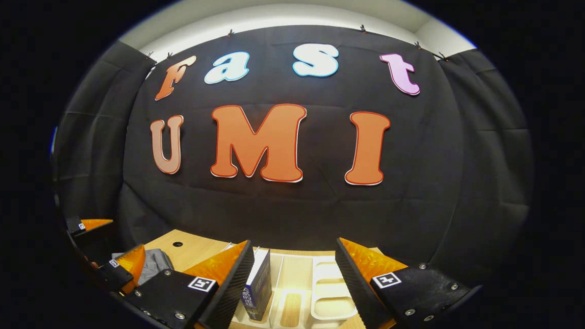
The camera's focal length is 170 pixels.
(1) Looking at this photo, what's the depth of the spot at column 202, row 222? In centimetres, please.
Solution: 67.6
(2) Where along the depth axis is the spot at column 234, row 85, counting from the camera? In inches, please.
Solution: 22.1
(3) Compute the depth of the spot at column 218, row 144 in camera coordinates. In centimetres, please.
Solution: 58.8
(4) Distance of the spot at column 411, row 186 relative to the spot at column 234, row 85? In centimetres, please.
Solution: 86.8
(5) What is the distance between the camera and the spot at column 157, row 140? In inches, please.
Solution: 24.1
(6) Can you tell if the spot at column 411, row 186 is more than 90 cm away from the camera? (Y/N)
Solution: N
